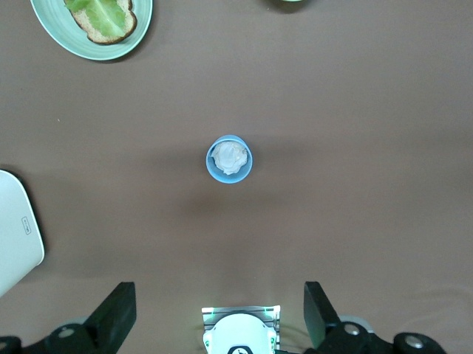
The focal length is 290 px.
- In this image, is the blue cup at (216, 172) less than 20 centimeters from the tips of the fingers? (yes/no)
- No.
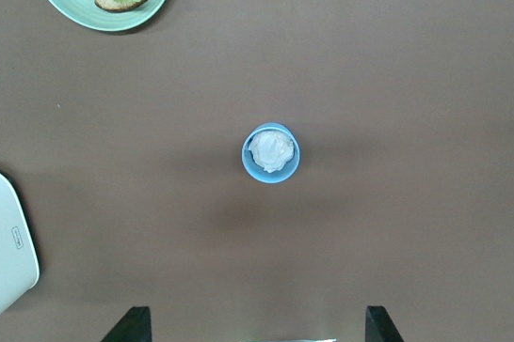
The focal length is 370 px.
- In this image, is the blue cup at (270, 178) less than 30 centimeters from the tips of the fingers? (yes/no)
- No.
